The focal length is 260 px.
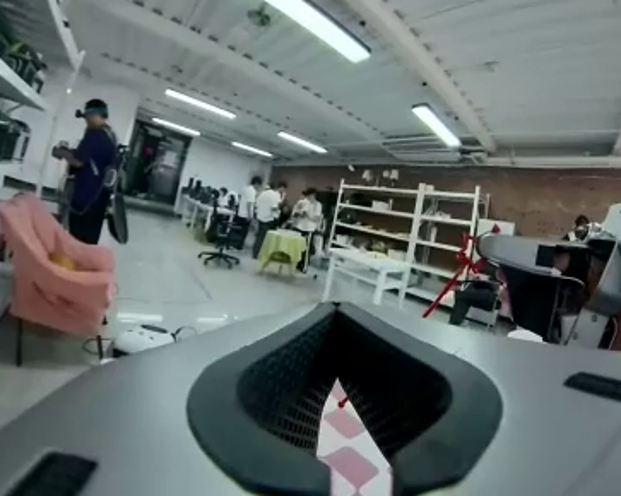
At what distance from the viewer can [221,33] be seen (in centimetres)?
222.4

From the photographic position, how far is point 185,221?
5.83 metres

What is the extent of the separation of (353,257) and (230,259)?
233.9 centimetres

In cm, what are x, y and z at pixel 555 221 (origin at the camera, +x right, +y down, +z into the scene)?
(362.5, -15.9, 294.1)

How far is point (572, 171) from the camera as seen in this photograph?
2.67 meters

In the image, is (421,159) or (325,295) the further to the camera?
(421,159)

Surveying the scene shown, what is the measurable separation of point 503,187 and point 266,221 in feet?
13.93

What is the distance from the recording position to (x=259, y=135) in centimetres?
518.4

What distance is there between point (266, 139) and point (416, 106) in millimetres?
3703

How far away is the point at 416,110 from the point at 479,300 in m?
2.39

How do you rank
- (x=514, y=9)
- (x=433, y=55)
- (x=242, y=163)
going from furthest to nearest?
(x=242, y=163), (x=433, y=55), (x=514, y=9)

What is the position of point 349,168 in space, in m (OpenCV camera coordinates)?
(0.829, -1.661, 5.211)

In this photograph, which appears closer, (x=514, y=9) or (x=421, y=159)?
(x=514, y=9)

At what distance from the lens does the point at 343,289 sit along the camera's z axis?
163.64 inches

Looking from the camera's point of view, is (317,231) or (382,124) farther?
(317,231)

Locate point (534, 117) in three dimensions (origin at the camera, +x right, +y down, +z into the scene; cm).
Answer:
(292.8, -151.9, 233.2)

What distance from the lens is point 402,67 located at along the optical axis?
218.6 centimetres

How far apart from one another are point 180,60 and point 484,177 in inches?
210.22

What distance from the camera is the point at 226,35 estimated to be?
2251mm

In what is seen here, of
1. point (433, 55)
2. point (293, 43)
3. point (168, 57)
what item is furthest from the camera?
point (168, 57)

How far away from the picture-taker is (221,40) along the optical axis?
93.10 inches

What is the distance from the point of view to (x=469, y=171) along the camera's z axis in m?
3.88

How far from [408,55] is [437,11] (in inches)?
18.63
